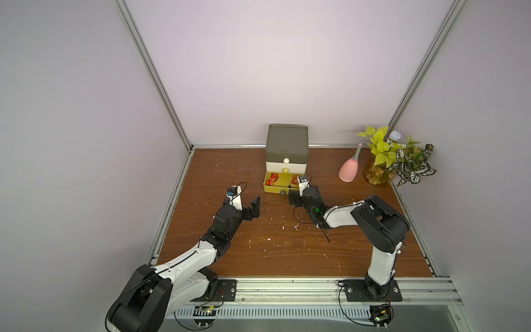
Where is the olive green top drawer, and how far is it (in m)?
(294, 153), 0.924 m
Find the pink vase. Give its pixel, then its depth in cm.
(348, 172), 103.1 cm
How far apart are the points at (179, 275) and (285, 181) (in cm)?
67.8
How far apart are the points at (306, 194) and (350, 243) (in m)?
0.322
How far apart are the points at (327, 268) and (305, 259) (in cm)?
9.2
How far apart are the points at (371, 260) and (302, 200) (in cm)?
33.6
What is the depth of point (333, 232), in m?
0.898
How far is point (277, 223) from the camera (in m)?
0.922
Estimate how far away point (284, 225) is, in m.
0.917
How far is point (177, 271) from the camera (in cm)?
47.9
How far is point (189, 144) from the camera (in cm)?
125.2
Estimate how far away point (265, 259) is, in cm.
82.6
